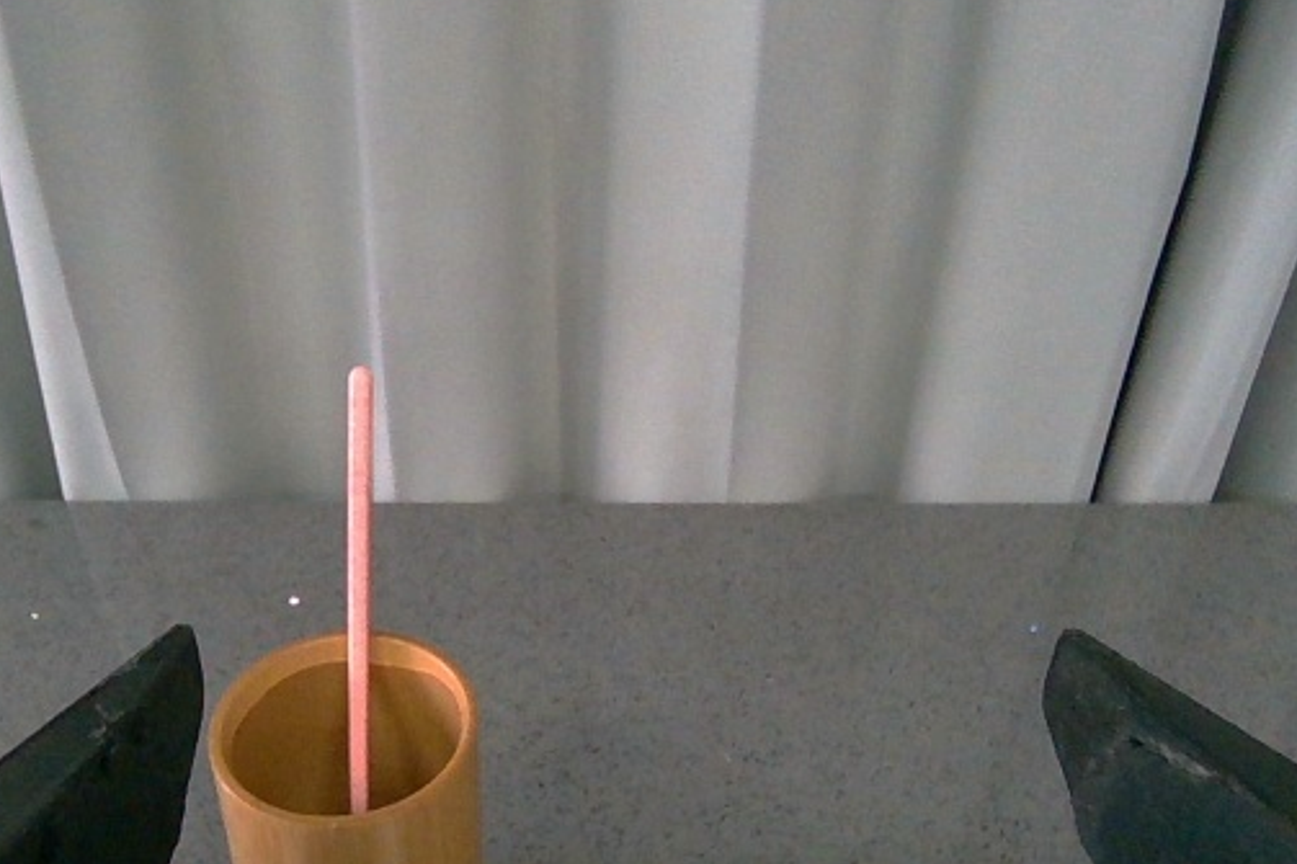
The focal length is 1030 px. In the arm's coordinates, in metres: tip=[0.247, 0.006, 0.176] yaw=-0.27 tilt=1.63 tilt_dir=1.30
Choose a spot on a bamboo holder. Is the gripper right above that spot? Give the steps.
Bamboo holder: at (346, 842)
Going straight down, the gripper lands: below the picture
Error right in the picture ~ -0.060 m
Error up in the picture ~ 0.119 m
Picture right, in the arm's axes = (cos(yaw), sin(yaw)) = (cos(-0.27), sin(-0.27)) = (0.964, -0.267)
Picture up, in the arm's axes = (-sin(yaw), cos(yaw)) = (0.267, 0.964)
Move = error right * picture right + error up * picture up = -0.060 * (0.964, -0.267) + 0.119 * (0.267, 0.964) = (-0.026, 0.131) m
Target = tip + move = (0.247, 0.006) + (-0.026, 0.131) = (0.221, 0.137) m
Distance to move = sqrt((-0.026)**2 + 0.131**2) = 0.134 m
Lined up (within 0.02 m)? 0.134 >= 0.02, so no
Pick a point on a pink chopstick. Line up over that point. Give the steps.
Pink chopstick: at (354, 568)
Going straight down, the gripper lands: below the picture
Error right in the picture ~ -0.065 m
Error up in the picture ~ 0.199 m
Picture right, in the arm's axes = (cos(yaw), sin(yaw)) = (cos(-0.27), sin(-0.27)) = (0.964, -0.267)
Picture up, in the arm's axes = (-sin(yaw), cos(yaw)) = (0.267, 0.964)
Move = error right * picture right + error up * picture up = -0.065 * (0.964, -0.267) + 0.199 * (0.267, 0.964) = (-0.010, 0.209) m
Target = tip + move = (0.247, 0.006) + (-0.010, 0.209) = (0.237, 0.215) m
Distance to move = sqrt((-0.010)**2 + 0.209**2) = 0.209 m
Already lined up (within 0.02 m)? 0.209 >= 0.02, so no
